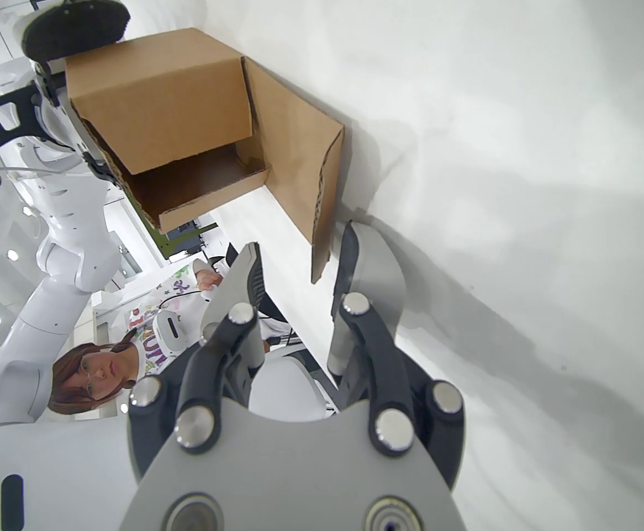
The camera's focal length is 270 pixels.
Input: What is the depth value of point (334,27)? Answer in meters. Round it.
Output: 0.06 meters.
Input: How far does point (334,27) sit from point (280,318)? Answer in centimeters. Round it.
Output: 86 centimeters.
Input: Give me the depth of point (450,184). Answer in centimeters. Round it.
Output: 6 centimeters.
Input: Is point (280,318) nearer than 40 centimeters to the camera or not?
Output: No.
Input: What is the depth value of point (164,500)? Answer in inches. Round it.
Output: 2 inches.
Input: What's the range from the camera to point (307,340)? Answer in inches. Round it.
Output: 13 inches.
